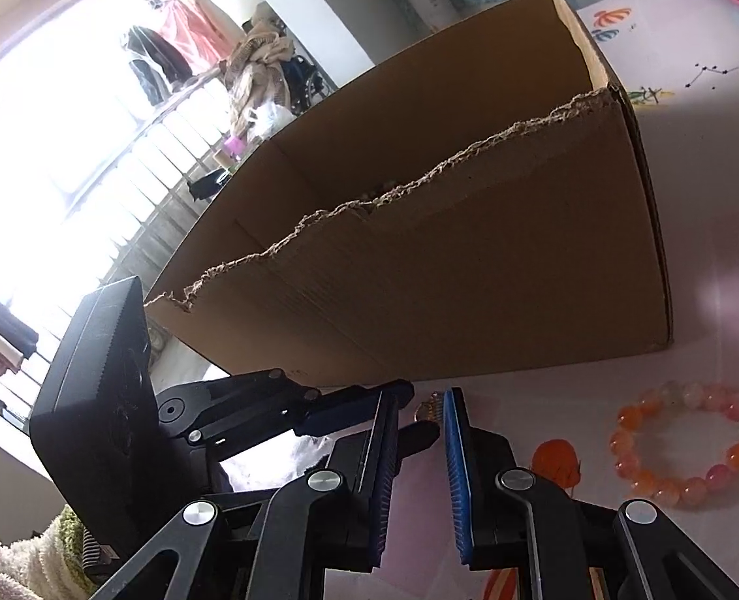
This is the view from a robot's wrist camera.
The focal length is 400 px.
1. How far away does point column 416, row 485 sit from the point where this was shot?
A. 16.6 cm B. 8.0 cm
A
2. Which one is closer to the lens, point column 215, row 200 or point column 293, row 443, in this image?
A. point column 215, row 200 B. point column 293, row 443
B
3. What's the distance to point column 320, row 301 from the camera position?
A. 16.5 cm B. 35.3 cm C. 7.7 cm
A
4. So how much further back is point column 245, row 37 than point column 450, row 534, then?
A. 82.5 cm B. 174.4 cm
B
